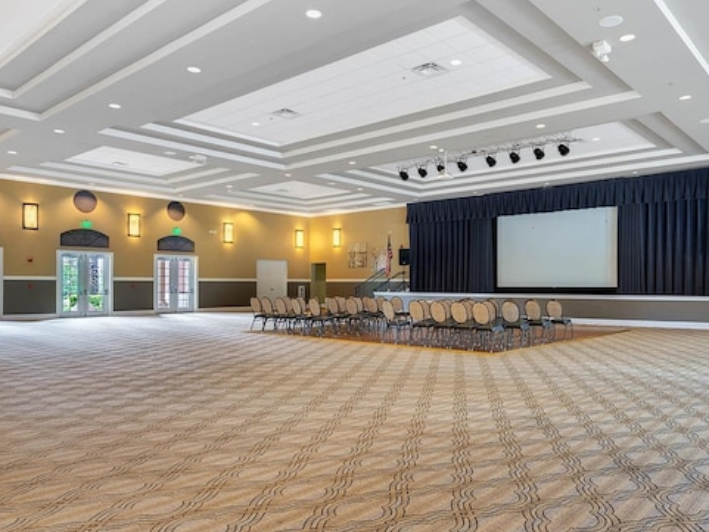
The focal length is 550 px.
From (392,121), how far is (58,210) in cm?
1192

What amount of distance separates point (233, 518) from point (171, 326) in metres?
12.7

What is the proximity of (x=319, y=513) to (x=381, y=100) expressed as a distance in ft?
26.7

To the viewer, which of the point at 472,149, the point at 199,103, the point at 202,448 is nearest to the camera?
the point at 202,448

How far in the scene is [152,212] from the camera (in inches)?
774

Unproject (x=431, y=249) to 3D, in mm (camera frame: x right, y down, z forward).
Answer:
(2760, -576, 19690)

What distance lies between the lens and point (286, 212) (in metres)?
23.6

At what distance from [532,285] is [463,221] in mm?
3383

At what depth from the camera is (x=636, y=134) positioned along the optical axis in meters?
11.8

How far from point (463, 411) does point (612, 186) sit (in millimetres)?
12339

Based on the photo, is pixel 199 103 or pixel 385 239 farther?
pixel 385 239

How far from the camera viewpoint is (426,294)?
63.3 feet

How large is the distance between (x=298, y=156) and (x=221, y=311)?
9.45 m

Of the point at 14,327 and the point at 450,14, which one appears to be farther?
the point at 14,327

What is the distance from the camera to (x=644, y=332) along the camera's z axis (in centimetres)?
1269

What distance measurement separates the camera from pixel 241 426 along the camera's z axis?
4723 mm

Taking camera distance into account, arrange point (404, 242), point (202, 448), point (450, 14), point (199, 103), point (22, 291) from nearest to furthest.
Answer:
point (202, 448), point (450, 14), point (199, 103), point (22, 291), point (404, 242)

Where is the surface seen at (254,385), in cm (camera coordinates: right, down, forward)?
(-116, 140, 654)

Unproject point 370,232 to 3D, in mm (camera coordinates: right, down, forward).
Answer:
(678, -1352, 22274)

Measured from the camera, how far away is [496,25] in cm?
680

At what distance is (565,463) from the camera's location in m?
3.64

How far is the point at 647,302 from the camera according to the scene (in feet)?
46.5
